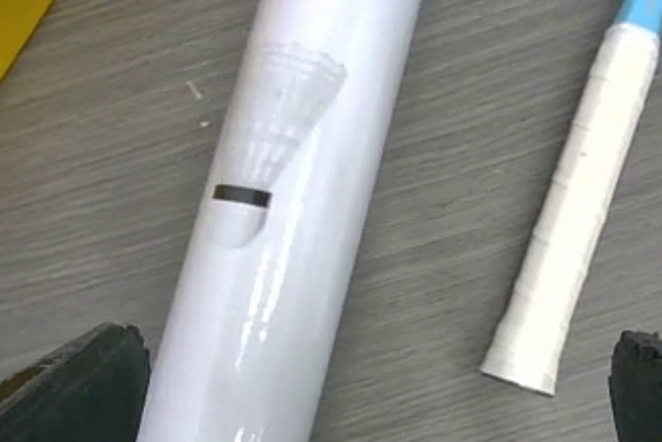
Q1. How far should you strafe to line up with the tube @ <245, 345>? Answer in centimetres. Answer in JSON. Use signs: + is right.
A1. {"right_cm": -4.9}

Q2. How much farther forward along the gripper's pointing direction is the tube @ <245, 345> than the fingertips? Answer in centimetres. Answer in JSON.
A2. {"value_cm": 7.5}

